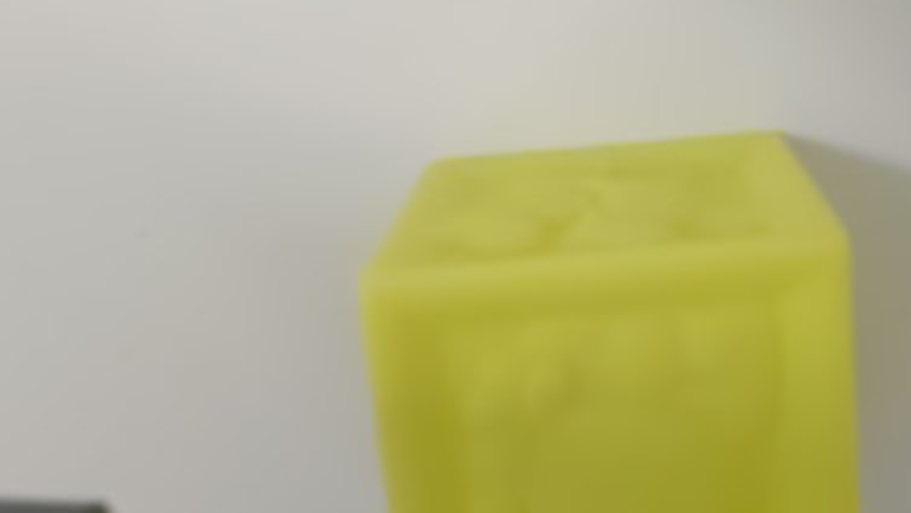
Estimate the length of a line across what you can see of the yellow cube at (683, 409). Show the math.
Actual size ≈ 5.3 cm
Endpoints: (380, 427), (851, 400)
Apparent size = √((851 − 380)² + (427 − 400)²) = 472 px
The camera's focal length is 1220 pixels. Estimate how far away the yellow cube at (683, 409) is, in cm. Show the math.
Depth = focal length × actual size ÷ apparent size = 1220 × 5.3 ÷ 472 = 13.7 cm
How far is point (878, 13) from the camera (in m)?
0.174
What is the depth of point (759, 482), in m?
0.141
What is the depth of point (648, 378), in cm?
13.9
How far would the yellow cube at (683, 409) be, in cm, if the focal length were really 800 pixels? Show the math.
Depth = focal length × actual size ÷ apparent size = 800 × 5.3 ÷ 472 = 9.0 cm
